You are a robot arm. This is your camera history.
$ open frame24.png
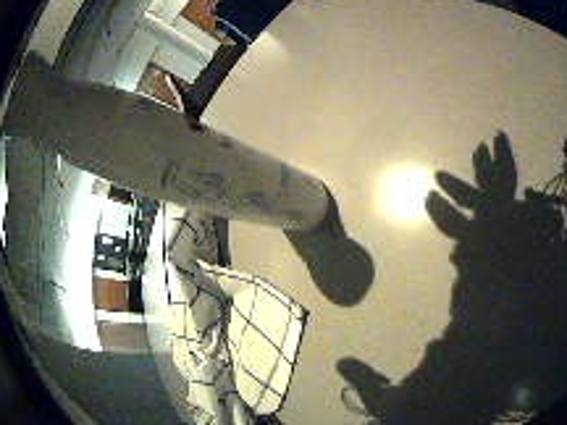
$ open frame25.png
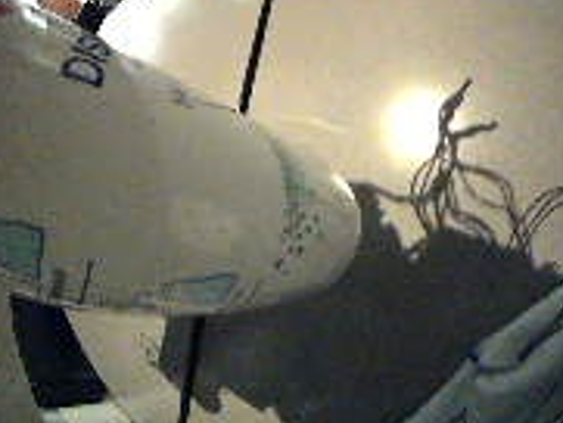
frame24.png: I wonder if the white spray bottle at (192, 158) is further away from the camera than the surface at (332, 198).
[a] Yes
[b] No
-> [b]
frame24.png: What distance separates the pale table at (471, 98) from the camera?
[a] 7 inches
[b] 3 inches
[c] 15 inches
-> [b]
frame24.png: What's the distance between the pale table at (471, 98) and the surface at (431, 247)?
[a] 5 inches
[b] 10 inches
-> [a]
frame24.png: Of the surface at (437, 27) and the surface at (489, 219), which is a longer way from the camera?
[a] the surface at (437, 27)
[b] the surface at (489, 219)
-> [a]
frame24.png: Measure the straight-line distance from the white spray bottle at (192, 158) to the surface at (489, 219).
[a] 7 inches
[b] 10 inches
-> [a]
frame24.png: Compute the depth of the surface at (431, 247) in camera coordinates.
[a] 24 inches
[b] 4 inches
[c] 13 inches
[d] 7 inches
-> [b]
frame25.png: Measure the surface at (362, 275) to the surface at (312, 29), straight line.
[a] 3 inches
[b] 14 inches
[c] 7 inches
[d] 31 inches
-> [c]
